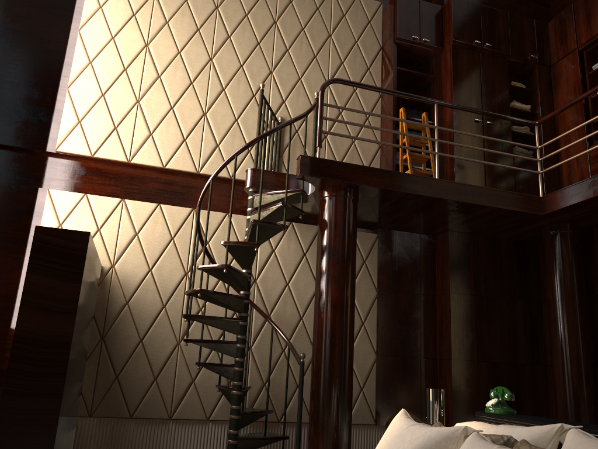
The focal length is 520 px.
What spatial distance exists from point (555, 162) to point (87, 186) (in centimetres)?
463

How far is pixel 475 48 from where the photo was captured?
5.46 m

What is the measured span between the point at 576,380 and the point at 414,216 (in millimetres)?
1887

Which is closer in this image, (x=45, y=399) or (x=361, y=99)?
(x=45, y=399)

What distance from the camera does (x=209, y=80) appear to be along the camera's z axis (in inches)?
196

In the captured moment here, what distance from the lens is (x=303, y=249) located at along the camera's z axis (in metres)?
4.83

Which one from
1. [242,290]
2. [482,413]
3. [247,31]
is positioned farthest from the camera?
[247,31]

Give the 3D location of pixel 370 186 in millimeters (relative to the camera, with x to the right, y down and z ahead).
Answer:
(552, -291, 3999)

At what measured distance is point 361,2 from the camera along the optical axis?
575 cm

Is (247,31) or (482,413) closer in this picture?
(482,413)

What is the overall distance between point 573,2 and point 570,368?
165 inches

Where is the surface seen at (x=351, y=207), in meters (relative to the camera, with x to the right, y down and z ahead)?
(0.41, -0.13, 4.02)

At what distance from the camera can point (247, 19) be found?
5.25 meters

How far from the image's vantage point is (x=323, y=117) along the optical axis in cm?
407

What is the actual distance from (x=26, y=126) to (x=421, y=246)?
378 centimetres

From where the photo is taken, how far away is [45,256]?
3.03 m

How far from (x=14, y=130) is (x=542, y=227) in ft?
15.5

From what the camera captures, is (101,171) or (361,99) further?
(361,99)

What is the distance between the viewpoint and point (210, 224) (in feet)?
15.2

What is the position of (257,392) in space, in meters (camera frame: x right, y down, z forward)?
(-0.35, 1.42, 4.39)

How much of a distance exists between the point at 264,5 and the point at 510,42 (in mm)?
2668

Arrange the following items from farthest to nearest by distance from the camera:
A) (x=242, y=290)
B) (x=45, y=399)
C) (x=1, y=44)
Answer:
(x=1, y=44) → (x=242, y=290) → (x=45, y=399)

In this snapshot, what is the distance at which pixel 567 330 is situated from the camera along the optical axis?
440cm
